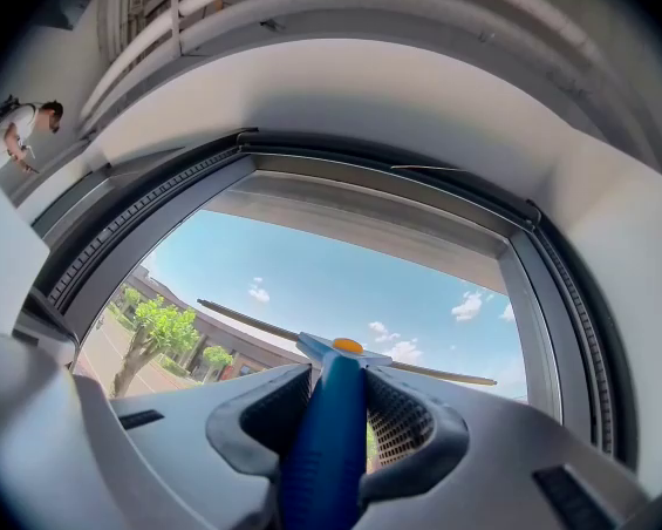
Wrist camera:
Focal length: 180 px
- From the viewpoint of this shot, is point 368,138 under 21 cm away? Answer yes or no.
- No
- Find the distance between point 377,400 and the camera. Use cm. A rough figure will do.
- Looks like 7 cm.
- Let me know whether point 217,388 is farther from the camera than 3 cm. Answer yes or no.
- Yes
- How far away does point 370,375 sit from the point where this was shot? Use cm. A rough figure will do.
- Its depth is about 8 cm.
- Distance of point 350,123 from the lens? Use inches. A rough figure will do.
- About 16 in.
